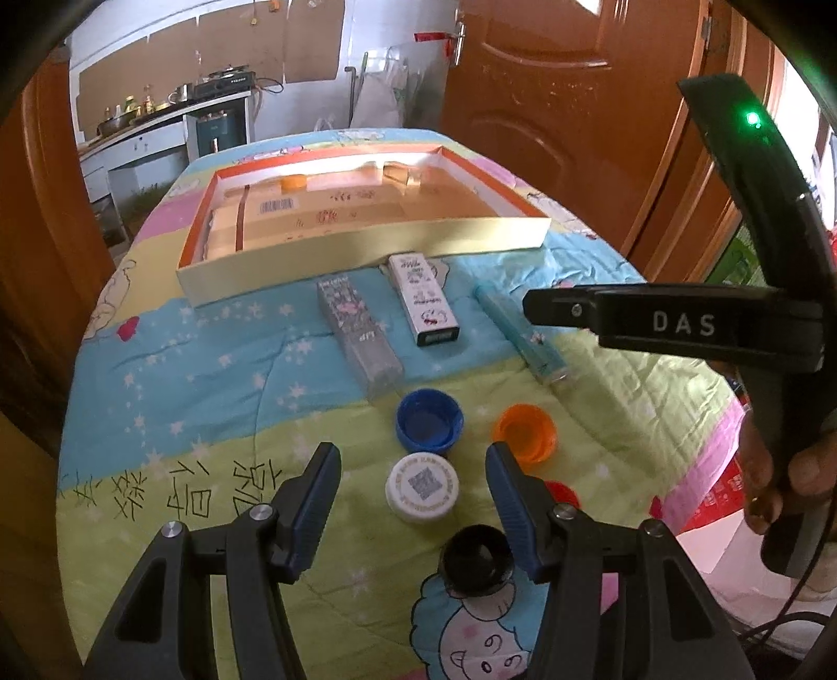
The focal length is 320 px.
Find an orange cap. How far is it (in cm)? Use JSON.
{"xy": [524, 426], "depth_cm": 14.9}
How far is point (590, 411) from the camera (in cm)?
16.5
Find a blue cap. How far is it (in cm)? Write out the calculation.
Pixel: (428, 416)
Edges: (396, 419), (463, 423)
Apparent size = sqrt((463 - 396)^2 + (423 - 419)^2) = 67 px
Real size: about 3.0 cm
Depth = focal length * real size / apparent size = 320 * 3.0 / 67 = 14.3 cm
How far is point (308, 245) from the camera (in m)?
0.187
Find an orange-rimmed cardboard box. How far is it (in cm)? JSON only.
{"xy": [277, 221], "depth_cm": 24.0}
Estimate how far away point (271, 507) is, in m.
0.075
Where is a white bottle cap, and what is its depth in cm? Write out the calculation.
Pixel: (422, 485)
Edges: (385, 487), (459, 487)
Apparent size = 459 - 385 = 74 px
Real size: about 3.0 cm
Depth = focal length * real size / apparent size = 320 * 3.0 / 74 = 13.0 cm
